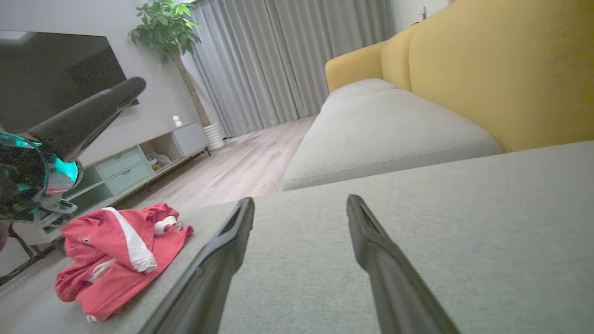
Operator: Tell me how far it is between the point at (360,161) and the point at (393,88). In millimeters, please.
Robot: 1170
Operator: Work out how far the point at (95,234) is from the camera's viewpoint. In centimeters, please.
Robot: 32.7
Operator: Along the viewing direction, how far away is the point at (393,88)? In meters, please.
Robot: 1.492
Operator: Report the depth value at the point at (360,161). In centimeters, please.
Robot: 58.5
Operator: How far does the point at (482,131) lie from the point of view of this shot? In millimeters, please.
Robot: 546
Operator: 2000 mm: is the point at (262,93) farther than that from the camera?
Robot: yes
